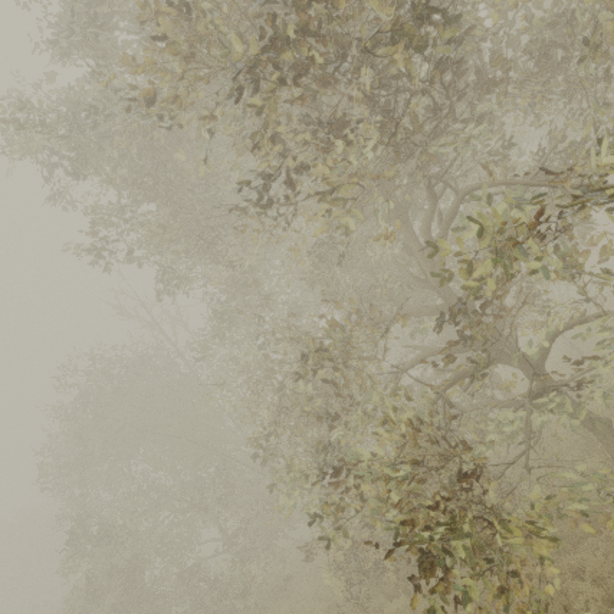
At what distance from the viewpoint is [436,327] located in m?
6.03

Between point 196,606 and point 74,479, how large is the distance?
7.37 metres

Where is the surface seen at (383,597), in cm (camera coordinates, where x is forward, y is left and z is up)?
(1102, -186, -717)

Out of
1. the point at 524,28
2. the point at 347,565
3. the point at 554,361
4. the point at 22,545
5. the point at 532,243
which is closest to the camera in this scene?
the point at 532,243

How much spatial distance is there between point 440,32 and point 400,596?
455 inches

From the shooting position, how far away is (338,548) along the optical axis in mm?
11675

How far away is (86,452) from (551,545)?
1839cm

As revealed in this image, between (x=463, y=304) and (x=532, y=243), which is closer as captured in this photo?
(x=532, y=243)

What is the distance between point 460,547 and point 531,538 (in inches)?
41.3

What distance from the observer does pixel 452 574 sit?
181 inches

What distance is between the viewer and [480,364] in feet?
20.1

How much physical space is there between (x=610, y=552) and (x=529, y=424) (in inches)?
125

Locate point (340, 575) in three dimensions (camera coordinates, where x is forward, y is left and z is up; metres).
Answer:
(11.18, -0.81, -6.74)

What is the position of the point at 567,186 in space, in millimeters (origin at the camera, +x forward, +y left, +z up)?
(4210, -2328, 1070)

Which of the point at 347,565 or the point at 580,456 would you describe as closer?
the point at 580,456

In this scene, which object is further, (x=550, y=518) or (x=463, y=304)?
(x=463, y=304)

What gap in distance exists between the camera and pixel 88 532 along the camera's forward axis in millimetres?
15776

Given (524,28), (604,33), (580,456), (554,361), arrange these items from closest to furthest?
1. (524,28)
2. (604,33)
3. (580,456)
4. (554,361)

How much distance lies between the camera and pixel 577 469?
546 cm

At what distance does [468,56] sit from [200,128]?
477cm

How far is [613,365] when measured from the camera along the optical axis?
5.88 m

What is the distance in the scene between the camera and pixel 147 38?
24.4ft
